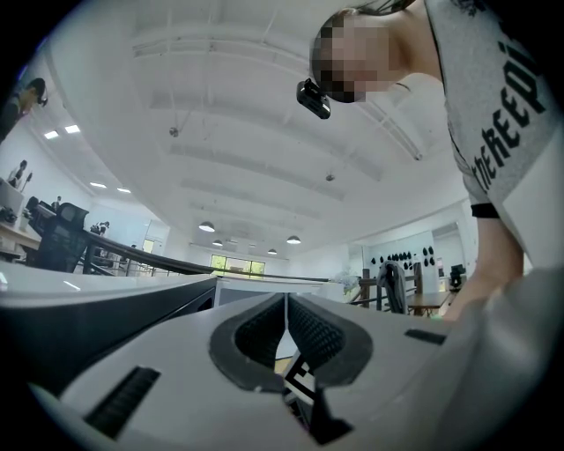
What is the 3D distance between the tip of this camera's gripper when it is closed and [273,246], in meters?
5.64

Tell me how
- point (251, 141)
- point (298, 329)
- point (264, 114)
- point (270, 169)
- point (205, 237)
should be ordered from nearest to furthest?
point (298, 329) → point (264, 114) → point (251, 141) → point (270, 169) → point (205, 237)

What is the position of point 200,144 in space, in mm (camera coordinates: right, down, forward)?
(-1759, -1766, 2391)

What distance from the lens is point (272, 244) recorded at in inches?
224.87

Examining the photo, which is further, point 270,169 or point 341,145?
point 270,169

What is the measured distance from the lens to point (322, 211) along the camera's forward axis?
4229 mm

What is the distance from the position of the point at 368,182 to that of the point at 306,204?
1868mm

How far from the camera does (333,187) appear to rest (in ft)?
10.79

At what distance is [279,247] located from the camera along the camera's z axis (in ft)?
18.63

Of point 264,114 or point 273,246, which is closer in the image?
point 264,114

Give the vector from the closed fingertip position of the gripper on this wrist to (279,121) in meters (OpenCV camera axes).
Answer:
(-0.024, -1.891, 1.878)

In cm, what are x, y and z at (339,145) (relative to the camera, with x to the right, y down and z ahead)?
(115.5, -155.8, 224.8)

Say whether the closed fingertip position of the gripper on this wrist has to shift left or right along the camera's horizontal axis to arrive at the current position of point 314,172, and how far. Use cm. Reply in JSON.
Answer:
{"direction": "right", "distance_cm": 77.9}

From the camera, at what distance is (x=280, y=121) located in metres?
2.00

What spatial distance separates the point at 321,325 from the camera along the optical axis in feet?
0.21

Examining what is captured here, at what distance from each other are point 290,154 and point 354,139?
1.31 meters

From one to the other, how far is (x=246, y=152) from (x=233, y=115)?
838mm

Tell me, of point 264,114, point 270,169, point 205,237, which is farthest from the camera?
point 205,237

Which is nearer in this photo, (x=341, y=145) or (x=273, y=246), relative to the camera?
(x=341, y=145)

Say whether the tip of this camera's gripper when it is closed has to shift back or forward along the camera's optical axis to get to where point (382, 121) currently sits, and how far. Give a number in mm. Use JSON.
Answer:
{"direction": "forward", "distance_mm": 1394}

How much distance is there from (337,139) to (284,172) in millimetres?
1397

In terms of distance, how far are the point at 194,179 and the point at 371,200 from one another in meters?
5.12

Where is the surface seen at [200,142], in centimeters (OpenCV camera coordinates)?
(-173.1, -179.5, 233.5)

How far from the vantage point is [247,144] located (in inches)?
97.19

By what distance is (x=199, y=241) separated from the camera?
5.23 metres

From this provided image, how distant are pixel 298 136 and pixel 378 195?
107.10 inches

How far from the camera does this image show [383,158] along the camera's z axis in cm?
220.4
